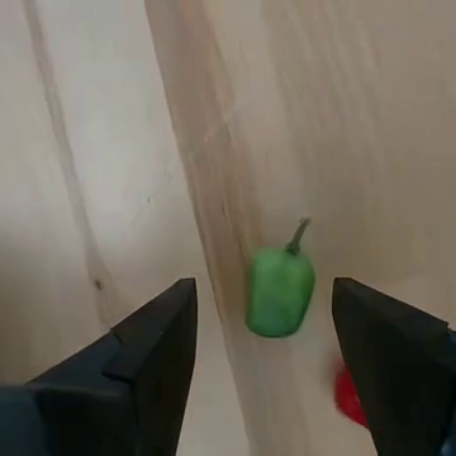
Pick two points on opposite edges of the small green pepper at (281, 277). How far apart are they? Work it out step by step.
Physical size ≈ 2.3 cm
Edge pixels: (248, 275), (314, 279)
Apparent size = sqrt((314 - 248)^2 + (279 - 275)^2) = 66 px
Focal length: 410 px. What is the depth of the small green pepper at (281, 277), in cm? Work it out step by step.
Distance = focal length * physical size / apparent size = 410 * 2.3 / 66 = 14.3 cm
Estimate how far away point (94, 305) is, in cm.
15.7
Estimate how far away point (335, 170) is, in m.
0.164
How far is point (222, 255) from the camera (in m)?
0.161
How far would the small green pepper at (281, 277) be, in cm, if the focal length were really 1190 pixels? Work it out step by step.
Distance = focal length * physical size / apparent size = 1190 * 2.3 / 66 = 41.5 cm
